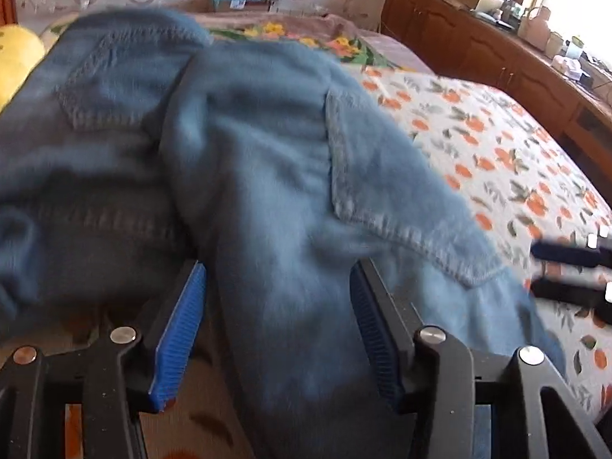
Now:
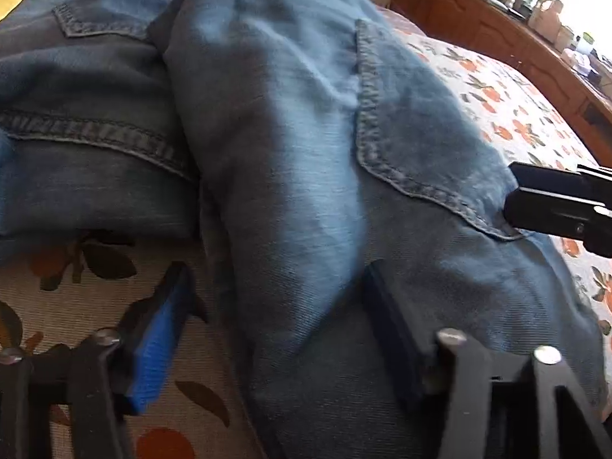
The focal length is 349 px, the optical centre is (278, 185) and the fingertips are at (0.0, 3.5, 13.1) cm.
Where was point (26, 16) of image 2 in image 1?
[33, 99]
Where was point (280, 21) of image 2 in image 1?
[254, 110]
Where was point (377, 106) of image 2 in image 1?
[349, 168]
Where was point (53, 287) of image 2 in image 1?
[83, 342]
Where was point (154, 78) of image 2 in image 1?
[152, 170]
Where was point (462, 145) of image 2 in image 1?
[430, 196]
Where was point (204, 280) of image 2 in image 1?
[206, 331]
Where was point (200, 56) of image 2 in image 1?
[188, 156]
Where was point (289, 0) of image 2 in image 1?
[260, 88]
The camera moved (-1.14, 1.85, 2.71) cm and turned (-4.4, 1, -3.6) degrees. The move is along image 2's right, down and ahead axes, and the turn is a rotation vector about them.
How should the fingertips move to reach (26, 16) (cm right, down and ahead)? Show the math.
Match in image 1: (33, 99)
Lens distortion: too large to triangulate
Depth ≈ 14.8 cm
Right of the camera ≈ -14.9 cm
Down from the camera ≈ -10.0 cm
Offset = (right, down, depth) - fingertips = (-14.9, -10.0, 14.8) - (0.0, 3.5, 13.1) = (-14.9, -13.5, 1.7) cm
Would the fingertips close on that exact spot? no
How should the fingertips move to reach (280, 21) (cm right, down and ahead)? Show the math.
Match in image 1: (254, 110)
Lens distortion: too large to triangulate
Depth ≈ 12.9 cm
Right of the camera ≈ 0.1 cm
Down from the camera ≈ -6.6 cm
Offset = (right, down, depth) - fingertips = (0.1, -6.6, 12.9) - (0.0, 3.5, 13.1) = (0.1, -10.1, -0.2) cm
Would the fingertips close on that exact spot? no
